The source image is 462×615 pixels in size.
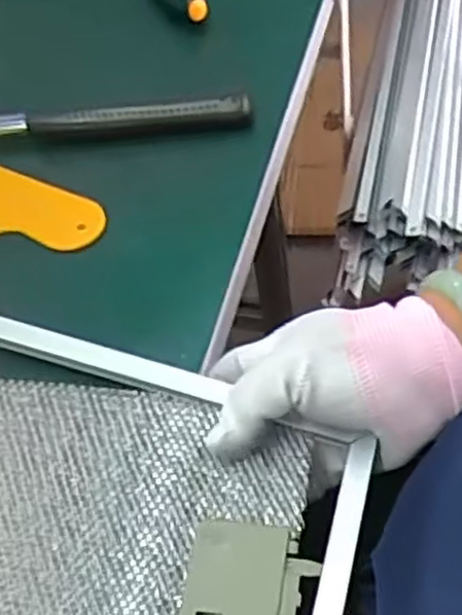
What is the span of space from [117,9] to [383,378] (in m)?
0.424

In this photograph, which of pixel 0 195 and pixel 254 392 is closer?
pixel 254 392

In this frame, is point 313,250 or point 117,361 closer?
point 117,361

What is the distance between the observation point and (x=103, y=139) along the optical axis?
481mm

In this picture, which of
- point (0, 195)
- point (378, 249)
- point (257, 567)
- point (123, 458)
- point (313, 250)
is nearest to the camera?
point (257, 567)

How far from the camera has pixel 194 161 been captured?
18.90 inches

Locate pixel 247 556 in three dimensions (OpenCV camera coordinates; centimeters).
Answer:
(0.7, 10.7, 30.4)

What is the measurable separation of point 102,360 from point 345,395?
123 millimetres

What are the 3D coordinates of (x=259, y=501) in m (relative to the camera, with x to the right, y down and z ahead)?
(0.013, 0.087, 0.321)

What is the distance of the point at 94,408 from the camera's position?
14.03 inches

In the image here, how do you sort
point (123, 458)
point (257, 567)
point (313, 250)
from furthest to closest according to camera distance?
1. point (313, 250)
2. point (123, 458)
3. point (257, 567)

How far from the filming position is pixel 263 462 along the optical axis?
1.084 ft

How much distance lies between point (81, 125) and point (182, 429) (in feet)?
0.710

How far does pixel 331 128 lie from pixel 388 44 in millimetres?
864

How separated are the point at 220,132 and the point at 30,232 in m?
0.129

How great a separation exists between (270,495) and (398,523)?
0.067 metres

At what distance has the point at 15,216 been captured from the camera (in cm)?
44.8

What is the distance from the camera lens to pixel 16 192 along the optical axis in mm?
459

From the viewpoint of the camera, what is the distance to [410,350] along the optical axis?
1.007 ft

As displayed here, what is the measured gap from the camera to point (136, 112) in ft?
1.532

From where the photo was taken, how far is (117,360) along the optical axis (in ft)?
1.182

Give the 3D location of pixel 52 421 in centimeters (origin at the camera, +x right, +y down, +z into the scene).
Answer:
(-8.5, 5.5, 35.7)

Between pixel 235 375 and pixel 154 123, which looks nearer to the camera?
pixel 235 375
